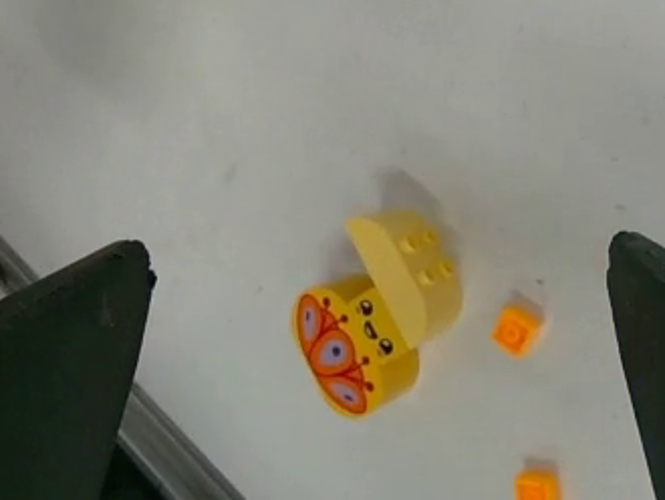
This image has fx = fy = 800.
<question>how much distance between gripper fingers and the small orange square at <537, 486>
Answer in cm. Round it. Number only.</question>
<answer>23</answer>
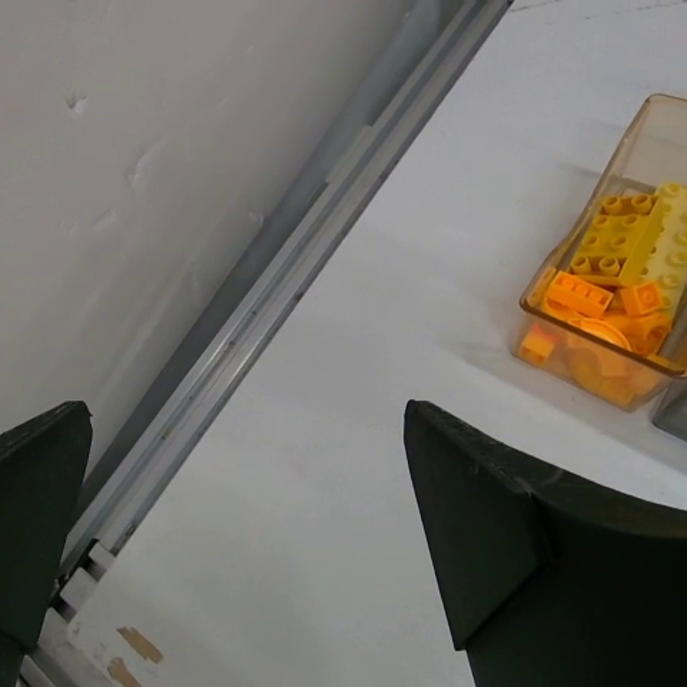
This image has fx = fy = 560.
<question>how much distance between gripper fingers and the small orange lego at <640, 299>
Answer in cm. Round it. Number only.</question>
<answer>28</answer>
